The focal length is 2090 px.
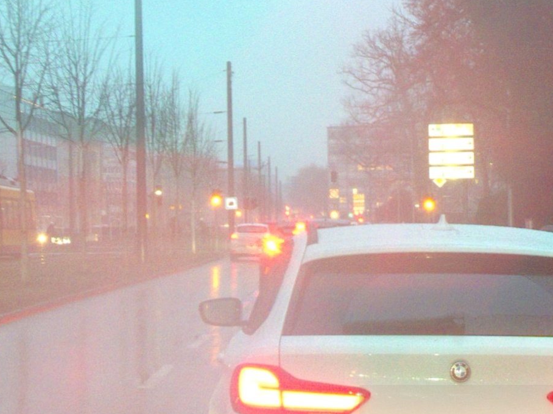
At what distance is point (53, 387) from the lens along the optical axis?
7.09m

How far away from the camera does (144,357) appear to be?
23.5ft

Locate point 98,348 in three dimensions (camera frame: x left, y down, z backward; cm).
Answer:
(61, 48, -712)

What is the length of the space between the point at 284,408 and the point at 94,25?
1031 cm

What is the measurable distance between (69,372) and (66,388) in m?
0.06

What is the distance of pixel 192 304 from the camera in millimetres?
7185

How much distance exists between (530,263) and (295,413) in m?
0.97

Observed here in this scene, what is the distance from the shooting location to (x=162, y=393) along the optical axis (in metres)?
7.06

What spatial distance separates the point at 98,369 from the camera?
23.5 feet

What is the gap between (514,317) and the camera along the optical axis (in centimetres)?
712

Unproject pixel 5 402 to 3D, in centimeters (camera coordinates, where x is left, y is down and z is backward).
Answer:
(91, 65, -696)

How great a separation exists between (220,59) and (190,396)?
32.5ft

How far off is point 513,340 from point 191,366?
1.11 meters

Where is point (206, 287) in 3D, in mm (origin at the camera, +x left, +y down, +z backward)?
(239, 274, -7162)

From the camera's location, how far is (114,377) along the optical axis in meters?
7.14

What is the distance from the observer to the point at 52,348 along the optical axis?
273 inches

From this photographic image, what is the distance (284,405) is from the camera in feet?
23.4
